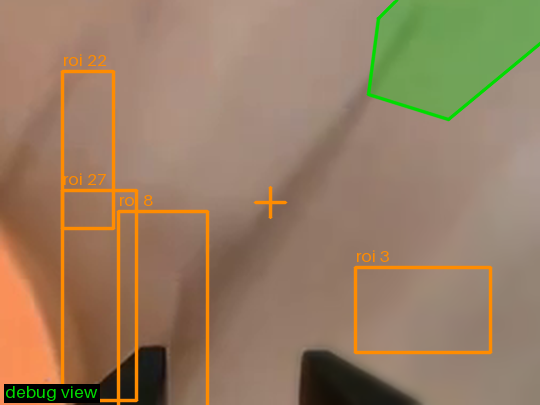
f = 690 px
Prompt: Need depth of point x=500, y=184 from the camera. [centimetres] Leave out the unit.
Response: 20.7

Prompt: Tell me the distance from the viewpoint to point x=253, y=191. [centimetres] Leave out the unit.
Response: 21.8

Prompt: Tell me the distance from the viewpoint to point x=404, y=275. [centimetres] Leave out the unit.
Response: 21.2

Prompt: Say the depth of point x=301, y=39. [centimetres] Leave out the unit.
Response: 21.5

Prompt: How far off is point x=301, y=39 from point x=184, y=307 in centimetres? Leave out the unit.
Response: 9.1

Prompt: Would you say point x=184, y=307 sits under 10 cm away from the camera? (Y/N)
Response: N

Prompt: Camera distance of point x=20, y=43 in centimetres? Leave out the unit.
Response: 22.9

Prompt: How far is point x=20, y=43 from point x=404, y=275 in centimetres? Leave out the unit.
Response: 14.6

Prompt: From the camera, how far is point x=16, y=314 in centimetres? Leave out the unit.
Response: 23.1

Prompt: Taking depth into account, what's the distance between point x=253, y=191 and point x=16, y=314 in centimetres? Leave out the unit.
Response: 9.4

